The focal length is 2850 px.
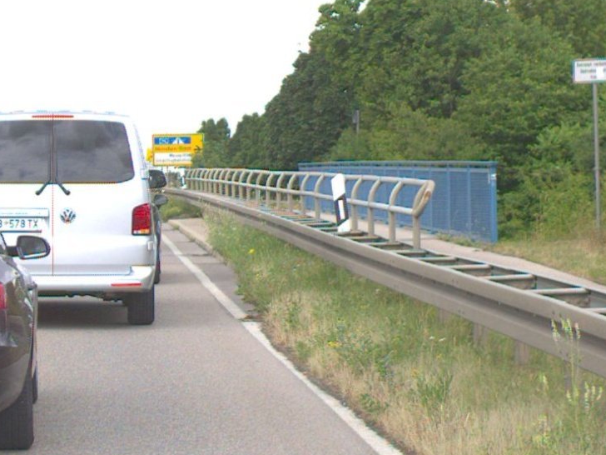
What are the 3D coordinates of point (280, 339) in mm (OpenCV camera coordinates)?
(-192, 936, 24061)

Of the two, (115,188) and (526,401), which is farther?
(115,188)

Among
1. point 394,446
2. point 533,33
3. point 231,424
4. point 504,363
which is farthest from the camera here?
point 533,33

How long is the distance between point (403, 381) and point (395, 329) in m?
3.74

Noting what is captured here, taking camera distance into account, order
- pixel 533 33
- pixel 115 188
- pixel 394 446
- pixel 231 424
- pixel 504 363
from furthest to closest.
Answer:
pixel 533 33
pixel 115 188
pixel 504 363
pixel 231 424
pixel 394 446

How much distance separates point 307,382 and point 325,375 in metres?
0.81

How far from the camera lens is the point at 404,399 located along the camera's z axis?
16.6m

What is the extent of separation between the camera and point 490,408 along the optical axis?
15.1 meters

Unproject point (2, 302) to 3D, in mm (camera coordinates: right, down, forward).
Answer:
(-1461, 364, 13829)

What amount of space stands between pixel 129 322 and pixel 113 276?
2.99 ft

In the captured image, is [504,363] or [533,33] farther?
[533,33]

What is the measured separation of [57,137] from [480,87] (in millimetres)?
53500

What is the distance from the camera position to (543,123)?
7262cm

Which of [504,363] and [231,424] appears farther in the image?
[504,363]

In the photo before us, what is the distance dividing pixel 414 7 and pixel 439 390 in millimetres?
62684

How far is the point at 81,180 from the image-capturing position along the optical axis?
2533cm

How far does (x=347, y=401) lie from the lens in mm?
17834

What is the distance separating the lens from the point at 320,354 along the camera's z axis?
21182 millimetres

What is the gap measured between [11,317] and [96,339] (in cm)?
1004

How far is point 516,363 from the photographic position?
58.7ft

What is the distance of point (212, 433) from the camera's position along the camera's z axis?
52.0 ft

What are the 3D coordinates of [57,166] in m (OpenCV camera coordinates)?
(-2.18, -0.54, 25.34)

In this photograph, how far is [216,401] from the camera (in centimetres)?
1793
